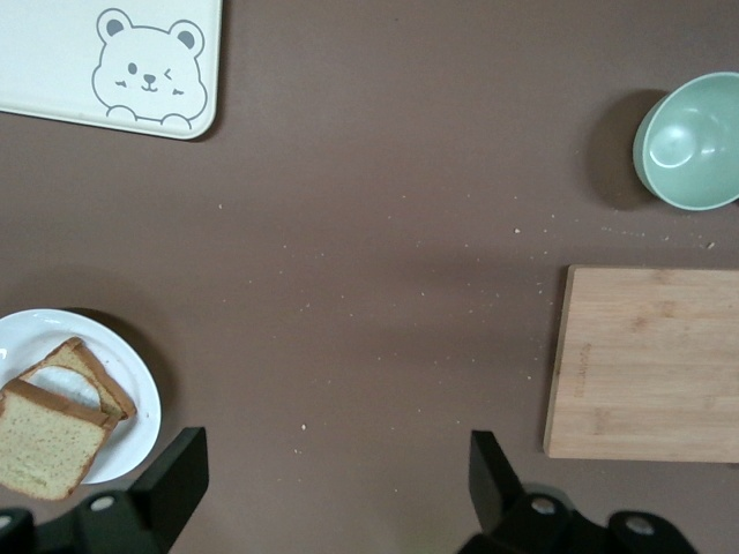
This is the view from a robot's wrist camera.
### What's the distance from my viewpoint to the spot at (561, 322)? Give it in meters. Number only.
0.503

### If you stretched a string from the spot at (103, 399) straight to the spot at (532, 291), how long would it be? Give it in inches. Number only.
20.1

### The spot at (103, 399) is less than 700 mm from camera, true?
yes

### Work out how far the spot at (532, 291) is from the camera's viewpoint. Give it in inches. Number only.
19.6

